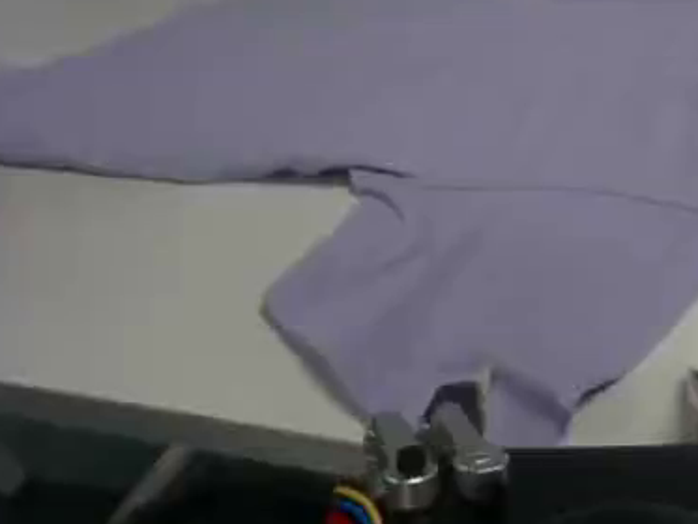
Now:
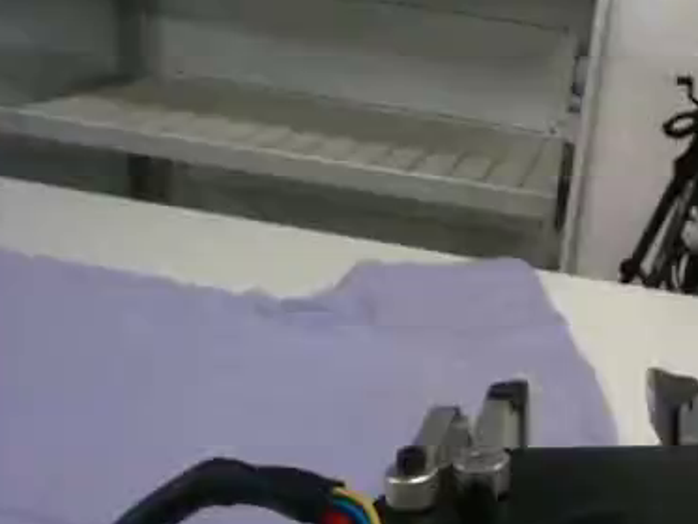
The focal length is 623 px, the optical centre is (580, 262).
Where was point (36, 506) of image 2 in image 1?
[396, 97]
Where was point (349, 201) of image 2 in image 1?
hidden
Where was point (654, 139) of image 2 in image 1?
out of view
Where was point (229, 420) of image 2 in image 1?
[486, 64]
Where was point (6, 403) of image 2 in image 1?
[343, 62]
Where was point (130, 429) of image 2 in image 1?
[426, 69]
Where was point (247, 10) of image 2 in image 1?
out of view
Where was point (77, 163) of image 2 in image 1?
out of view
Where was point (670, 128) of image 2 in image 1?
out of view
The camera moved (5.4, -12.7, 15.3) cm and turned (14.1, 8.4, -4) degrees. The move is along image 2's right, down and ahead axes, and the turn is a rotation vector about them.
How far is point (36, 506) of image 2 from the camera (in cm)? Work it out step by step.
In image 1: (396, 97)
Lens distortion: too large to triangulate
Depth by eye ≈ 27.3 cm
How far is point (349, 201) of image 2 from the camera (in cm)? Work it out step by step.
In image 1: hidden, so can't triangulate
Depth by eye ≈ 130.0 cm
